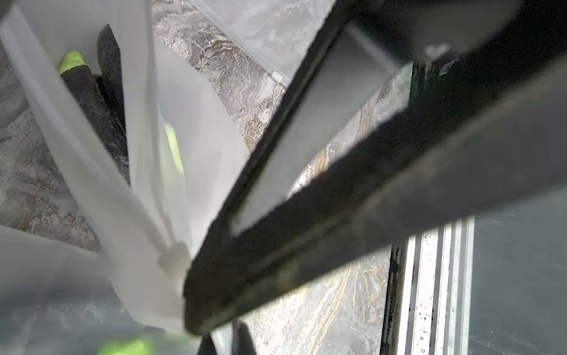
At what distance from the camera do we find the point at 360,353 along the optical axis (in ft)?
1.184

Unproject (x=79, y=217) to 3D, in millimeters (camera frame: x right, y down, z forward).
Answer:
(-179, 33, 261)

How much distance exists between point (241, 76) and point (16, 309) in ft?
0.934

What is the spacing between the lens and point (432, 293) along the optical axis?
406 millimetres

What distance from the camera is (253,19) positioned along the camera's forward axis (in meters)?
0.358

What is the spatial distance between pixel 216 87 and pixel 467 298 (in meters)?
0.366

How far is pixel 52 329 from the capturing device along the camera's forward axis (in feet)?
0.802

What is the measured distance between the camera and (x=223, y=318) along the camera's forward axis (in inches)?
2.98

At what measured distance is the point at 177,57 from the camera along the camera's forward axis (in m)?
0.315

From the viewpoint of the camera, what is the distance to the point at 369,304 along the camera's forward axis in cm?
37.2

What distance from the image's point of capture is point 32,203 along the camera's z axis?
0.809 feet

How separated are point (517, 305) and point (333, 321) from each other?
0.251m

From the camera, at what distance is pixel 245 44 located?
1.149ft

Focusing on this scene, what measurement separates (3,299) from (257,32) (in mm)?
337

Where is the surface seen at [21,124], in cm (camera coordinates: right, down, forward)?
(-23.0, -4.3, 24.9)

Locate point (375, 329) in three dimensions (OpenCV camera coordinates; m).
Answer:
(0.092, 0.148, 0.372)

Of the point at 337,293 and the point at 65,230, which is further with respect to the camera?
the point at 337,293

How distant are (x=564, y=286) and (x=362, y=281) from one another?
0.299 metres

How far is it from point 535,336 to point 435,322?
0.148 meters
